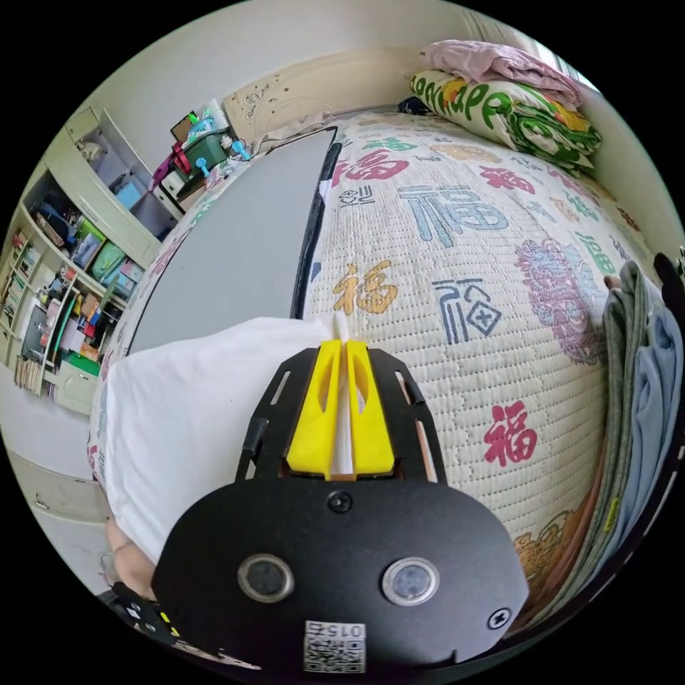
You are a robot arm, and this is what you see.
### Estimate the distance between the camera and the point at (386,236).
about 10.0 in

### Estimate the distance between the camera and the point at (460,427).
about 6.0 in

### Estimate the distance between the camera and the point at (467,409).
about 6.1 in

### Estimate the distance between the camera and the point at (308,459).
about 2.4 in

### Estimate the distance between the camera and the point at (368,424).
about 2.8 in

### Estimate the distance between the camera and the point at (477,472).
about 5.2 in

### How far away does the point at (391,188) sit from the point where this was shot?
about 12.1 in

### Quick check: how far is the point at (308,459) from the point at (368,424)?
about 1.0 in

